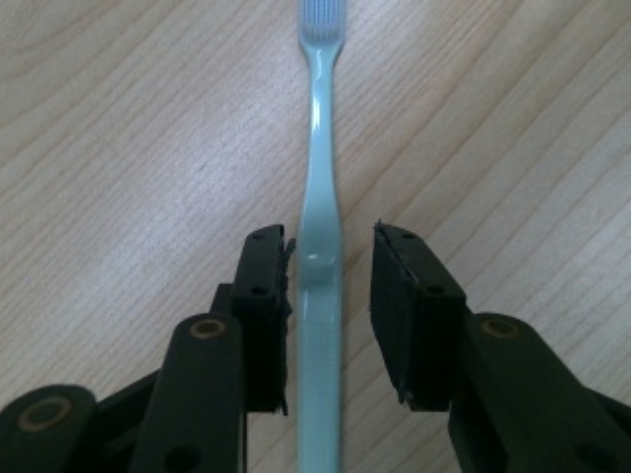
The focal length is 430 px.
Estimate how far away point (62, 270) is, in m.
0.132
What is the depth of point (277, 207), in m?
0.124
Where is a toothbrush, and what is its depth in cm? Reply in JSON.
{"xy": [324, 408], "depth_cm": 12.8}
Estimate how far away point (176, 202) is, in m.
0.126
